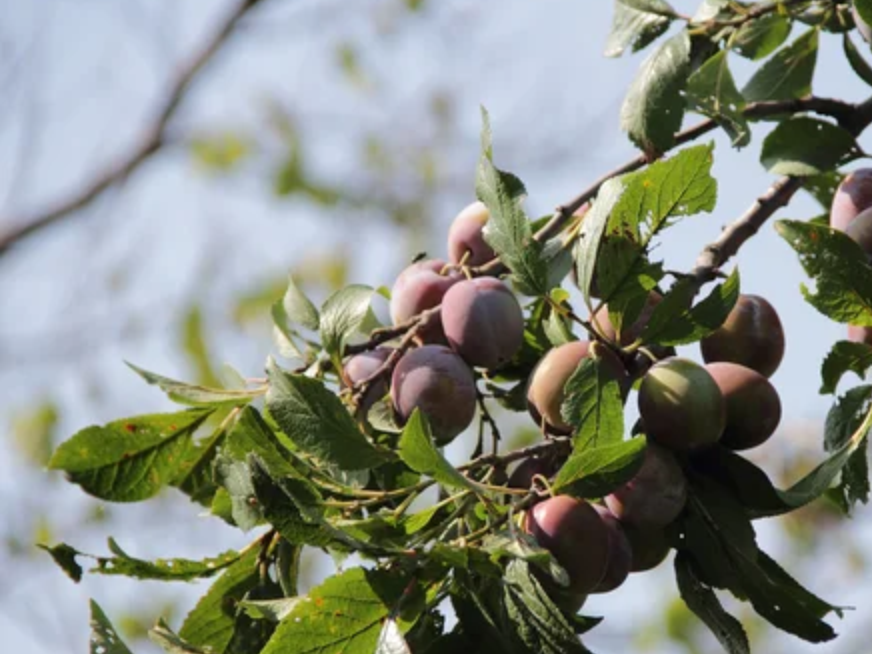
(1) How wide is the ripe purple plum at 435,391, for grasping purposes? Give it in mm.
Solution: 31 mm
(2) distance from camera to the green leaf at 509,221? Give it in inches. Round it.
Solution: 25 in
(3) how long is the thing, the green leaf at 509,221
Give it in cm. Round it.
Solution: 6 cm
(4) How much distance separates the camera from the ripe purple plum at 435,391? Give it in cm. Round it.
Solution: 65 cm
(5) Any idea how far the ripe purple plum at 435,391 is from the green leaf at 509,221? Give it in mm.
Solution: 60 mm
